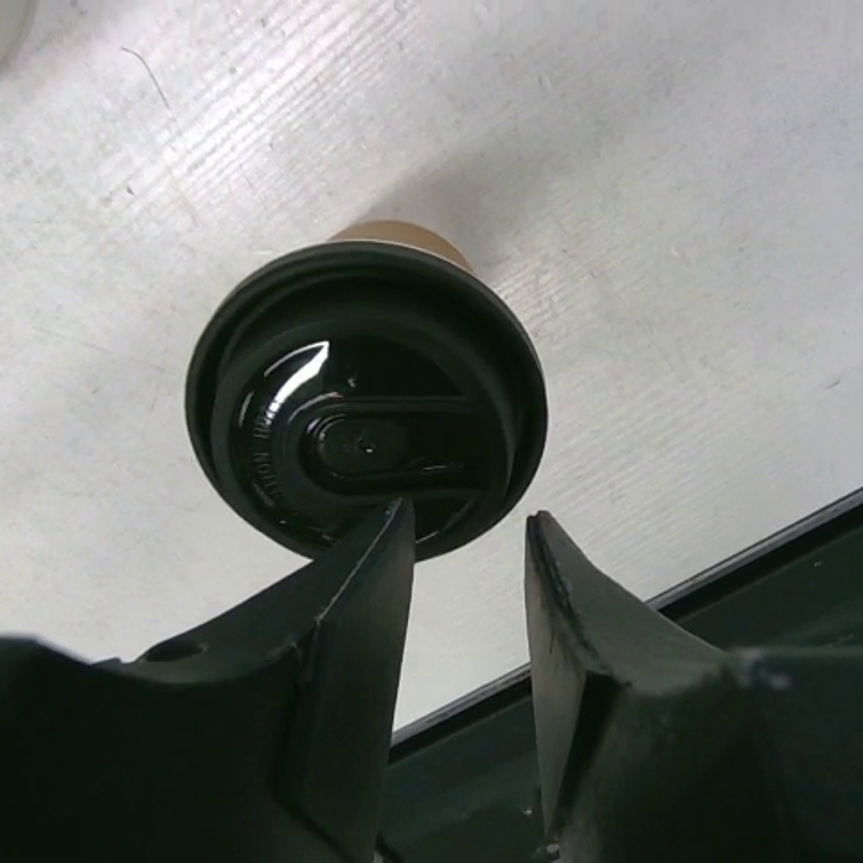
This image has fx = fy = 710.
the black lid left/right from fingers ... left: 2 cm
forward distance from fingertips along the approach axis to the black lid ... 3 cm
